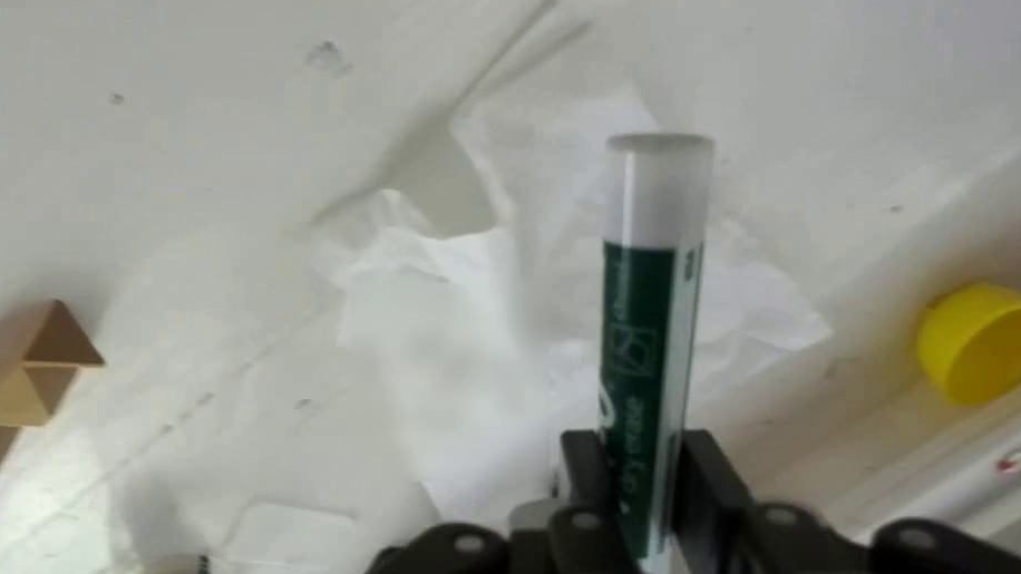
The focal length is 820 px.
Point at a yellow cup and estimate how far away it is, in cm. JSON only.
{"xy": [987, 330], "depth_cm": 40.4}
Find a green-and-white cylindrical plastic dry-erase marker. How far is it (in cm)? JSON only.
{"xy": [660, 163], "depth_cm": 12.5}
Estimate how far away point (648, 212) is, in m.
0.129
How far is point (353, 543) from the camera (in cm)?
40.5
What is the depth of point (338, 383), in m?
0.339
